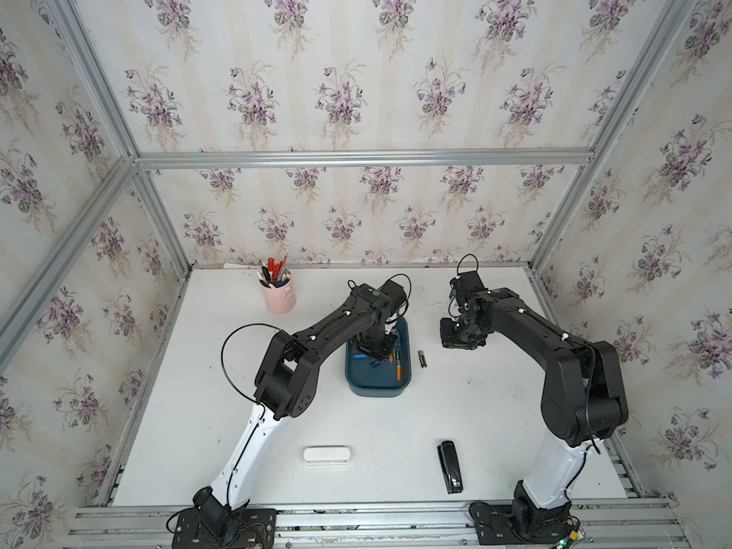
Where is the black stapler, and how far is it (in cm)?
(449, 461), 80.7 cm
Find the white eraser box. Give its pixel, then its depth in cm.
(320, 454), 80.9 cm
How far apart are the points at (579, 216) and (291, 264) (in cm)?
89.3
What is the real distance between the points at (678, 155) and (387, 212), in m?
0.674
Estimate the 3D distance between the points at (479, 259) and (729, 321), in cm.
65.6
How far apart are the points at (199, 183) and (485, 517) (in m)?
1.077
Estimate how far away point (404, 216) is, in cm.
114.3
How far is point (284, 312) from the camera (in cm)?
110.1
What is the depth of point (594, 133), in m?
0.939
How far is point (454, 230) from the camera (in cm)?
118.5
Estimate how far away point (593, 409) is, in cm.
50.4
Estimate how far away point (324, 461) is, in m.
0.815
